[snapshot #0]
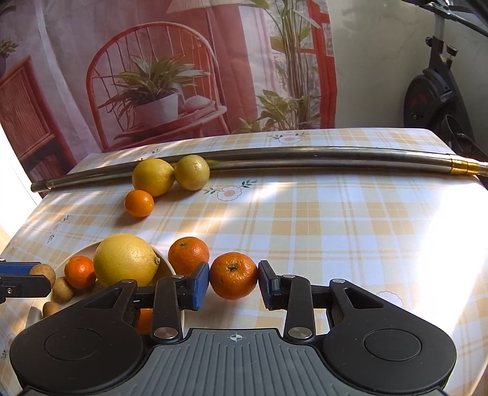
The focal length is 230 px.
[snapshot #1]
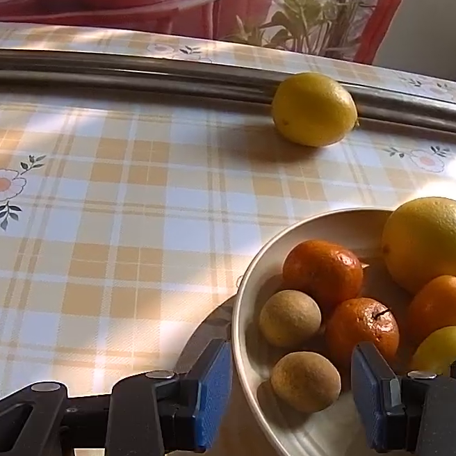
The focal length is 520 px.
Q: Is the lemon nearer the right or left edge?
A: right
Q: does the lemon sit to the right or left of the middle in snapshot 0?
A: left
